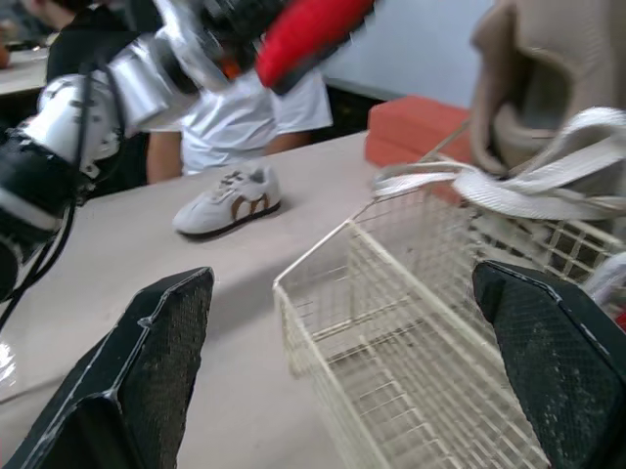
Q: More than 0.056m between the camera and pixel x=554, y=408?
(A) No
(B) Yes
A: B
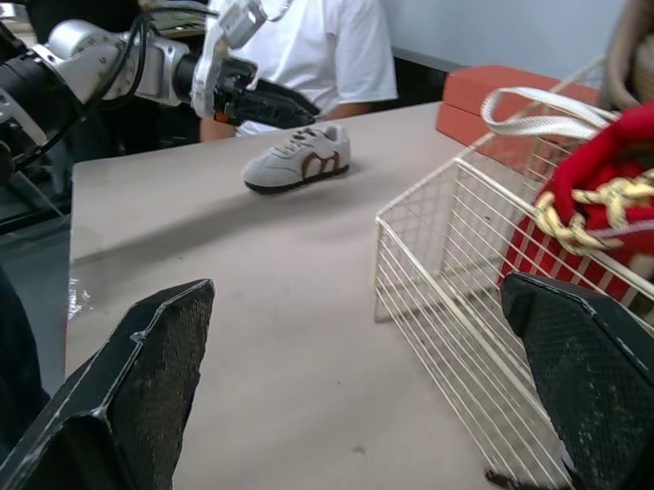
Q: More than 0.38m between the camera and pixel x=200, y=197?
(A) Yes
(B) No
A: A
